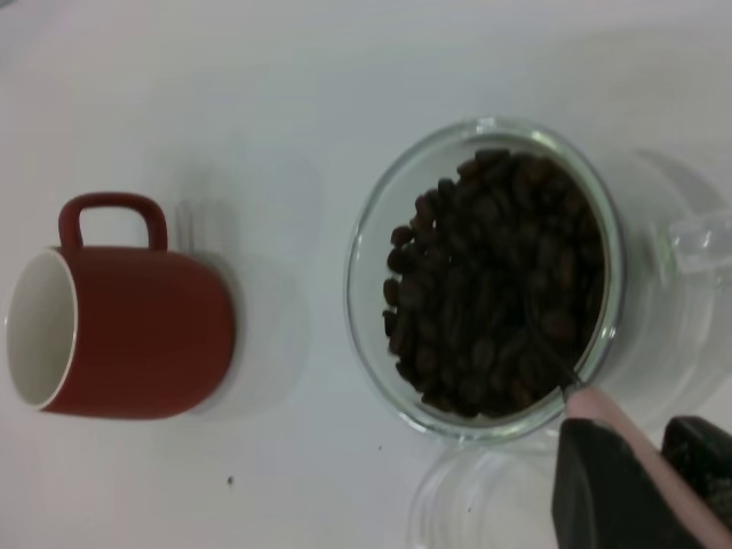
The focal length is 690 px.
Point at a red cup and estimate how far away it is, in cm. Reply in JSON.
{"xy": [120, 332], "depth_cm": 32.3}
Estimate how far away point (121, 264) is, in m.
0.341
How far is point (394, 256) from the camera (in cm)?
21.8
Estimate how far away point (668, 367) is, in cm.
22.8
